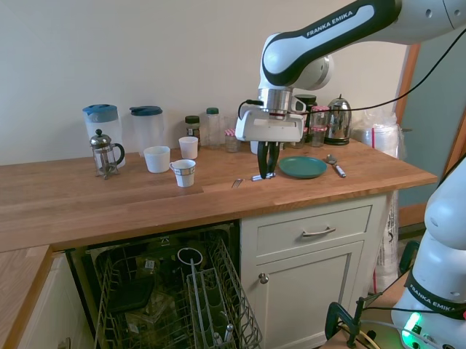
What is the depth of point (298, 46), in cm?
53.8
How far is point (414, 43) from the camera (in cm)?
50.4
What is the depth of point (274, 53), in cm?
56.2
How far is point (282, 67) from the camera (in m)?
0.559
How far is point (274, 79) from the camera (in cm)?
58.1
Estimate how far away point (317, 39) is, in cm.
51.8
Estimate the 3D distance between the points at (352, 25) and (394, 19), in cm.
6.2
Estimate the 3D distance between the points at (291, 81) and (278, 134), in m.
0.182
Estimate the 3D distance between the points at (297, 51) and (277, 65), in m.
0.043
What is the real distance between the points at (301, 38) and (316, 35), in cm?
2.9
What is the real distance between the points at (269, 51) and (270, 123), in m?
0.191
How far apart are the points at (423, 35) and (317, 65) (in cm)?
18.3
